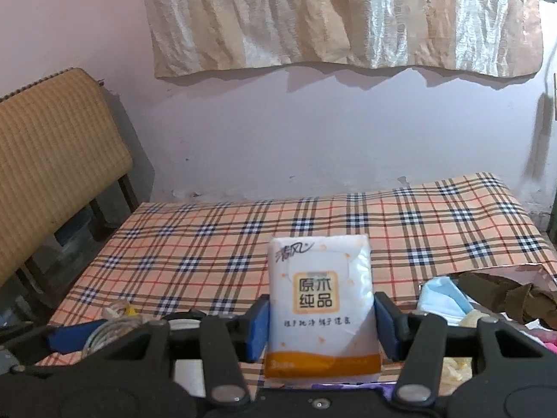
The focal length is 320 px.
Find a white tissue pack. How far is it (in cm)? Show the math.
Position in the image: (322, 321)
Edge pixels: (270, 310), (373, 308)
Size in the image = √((373 − 270)² + (310 − 308)²) = 103 px
Actual size ≈ 4.3 cm
Distance from the camera = focal length × actual size / size in the image = 320 × 4.3 / 103 = 13.4 cm
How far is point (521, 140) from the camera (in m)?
0.940
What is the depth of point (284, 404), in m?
0.054
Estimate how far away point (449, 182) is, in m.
0.657
